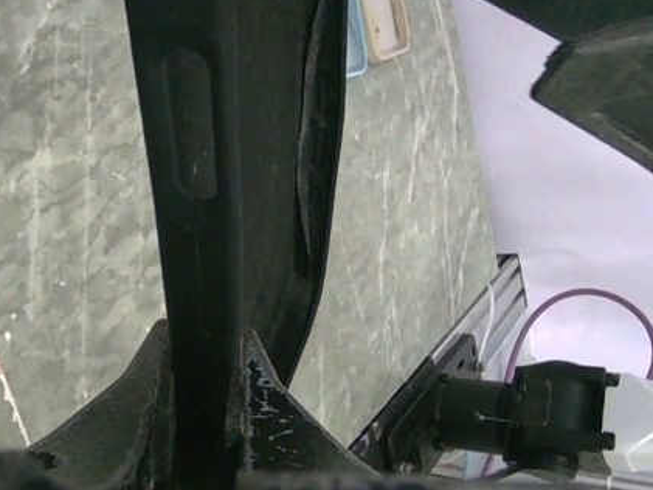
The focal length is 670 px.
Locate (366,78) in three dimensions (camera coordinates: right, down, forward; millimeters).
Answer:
(31, -135, 556)

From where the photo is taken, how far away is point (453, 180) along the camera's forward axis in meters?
0.702

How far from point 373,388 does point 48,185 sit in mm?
325

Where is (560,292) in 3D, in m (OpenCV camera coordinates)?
(0.277, 0.057, 0.840)

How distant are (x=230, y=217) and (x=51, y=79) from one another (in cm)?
25.9

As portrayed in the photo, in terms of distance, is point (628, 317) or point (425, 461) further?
point (628, 317)

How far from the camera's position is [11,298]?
27.6 cm

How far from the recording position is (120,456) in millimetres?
75

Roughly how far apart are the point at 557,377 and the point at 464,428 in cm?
9.0

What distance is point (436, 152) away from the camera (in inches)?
26.20

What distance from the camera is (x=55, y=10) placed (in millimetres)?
303

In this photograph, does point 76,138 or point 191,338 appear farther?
point 76,138

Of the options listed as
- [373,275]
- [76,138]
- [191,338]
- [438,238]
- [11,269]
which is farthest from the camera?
[438,238]

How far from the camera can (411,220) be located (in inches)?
24.12

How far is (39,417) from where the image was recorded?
0.929 ft

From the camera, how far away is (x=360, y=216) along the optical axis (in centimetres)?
53.5

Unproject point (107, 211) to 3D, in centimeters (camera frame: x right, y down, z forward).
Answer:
(-10.9, -1.7, 32.3)

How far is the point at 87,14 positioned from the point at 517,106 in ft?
1.861

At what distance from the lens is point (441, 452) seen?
60.5cm

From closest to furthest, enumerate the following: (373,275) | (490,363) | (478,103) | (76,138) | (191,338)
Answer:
(191,338) < (76,138) < (373,275) < (490,363) < (478,103)

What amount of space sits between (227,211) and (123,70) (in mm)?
287

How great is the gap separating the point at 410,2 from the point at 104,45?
15.09 inches

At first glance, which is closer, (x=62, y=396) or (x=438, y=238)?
(x=62, y=396)
